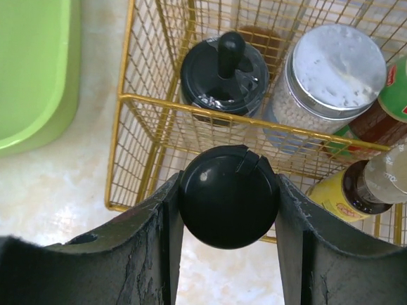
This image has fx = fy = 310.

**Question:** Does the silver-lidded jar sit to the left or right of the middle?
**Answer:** right

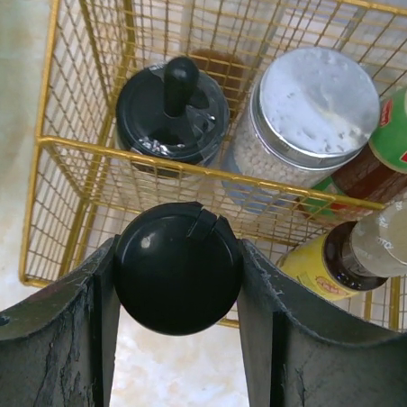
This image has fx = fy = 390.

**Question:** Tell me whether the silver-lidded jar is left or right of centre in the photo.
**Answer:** right

